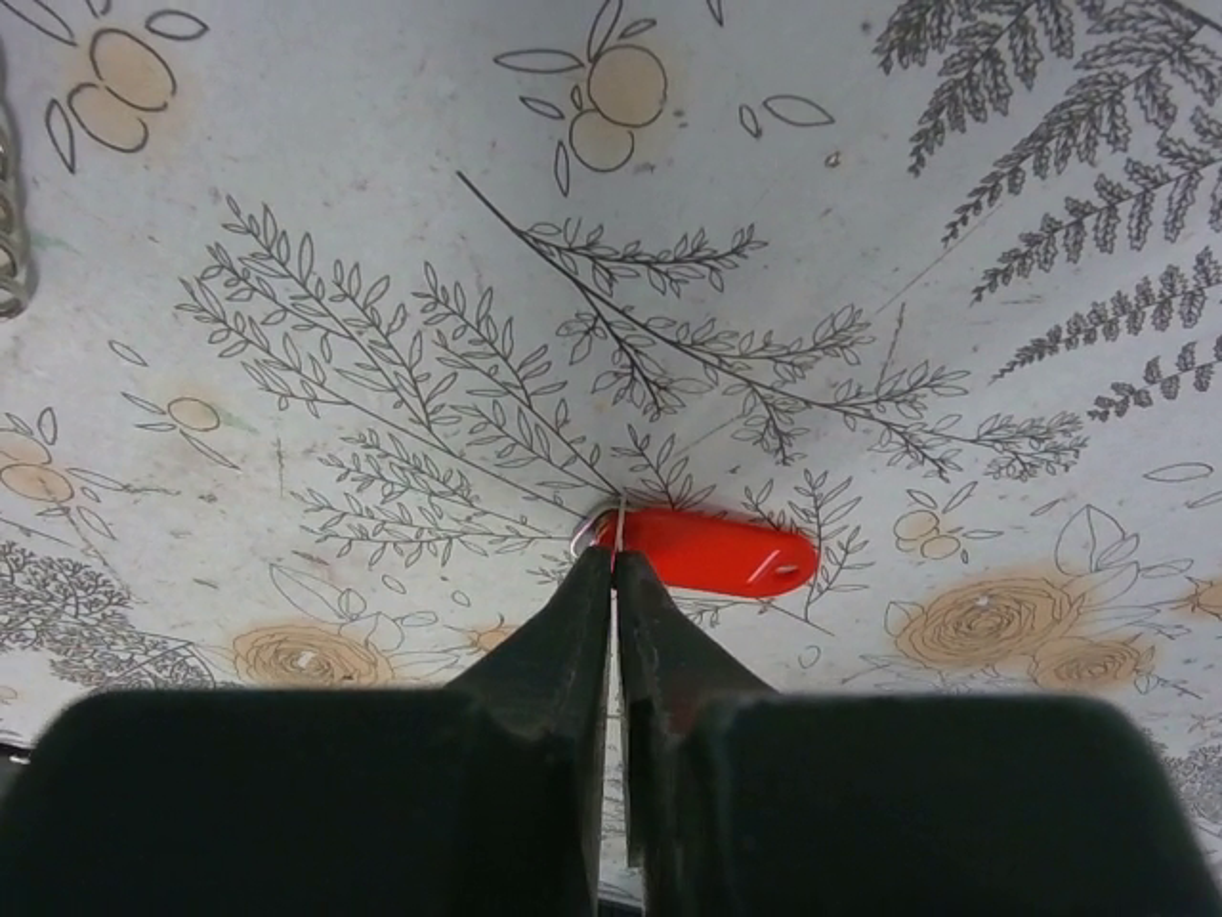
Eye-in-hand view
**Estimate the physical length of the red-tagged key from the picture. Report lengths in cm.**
Tip to tip, the red-tagged key measures about 4.3 cm.

